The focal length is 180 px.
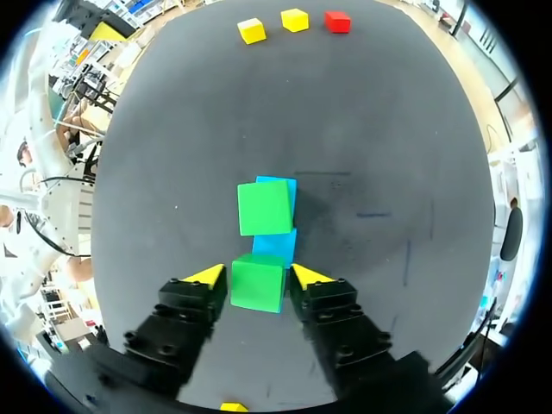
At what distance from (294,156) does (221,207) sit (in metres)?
0.083

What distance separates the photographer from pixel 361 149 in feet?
0.493

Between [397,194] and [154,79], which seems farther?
[154,79]

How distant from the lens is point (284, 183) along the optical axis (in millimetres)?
102

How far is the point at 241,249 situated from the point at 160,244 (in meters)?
0.098

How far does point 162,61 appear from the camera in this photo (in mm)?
230

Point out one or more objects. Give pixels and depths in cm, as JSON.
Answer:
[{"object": "green cube", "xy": [257, 291], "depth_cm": 9.8}]

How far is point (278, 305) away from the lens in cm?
9.7

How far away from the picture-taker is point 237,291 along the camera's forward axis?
0.100 m

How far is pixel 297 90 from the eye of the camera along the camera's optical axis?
16.9 centimetres

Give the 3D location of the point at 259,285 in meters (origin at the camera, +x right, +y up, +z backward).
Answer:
(-0.003, -0.050, -0.099)

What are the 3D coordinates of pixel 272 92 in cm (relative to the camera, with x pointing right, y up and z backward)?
(0.9, 11.8, -17.4)

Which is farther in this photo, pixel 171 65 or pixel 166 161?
pixel 171 65

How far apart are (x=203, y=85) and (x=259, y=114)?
0.099 metres

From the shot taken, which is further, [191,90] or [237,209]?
[191,90]

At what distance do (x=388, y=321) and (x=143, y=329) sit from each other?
0.674ft

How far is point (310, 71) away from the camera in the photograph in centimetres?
16.9

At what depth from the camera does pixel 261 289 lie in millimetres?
98
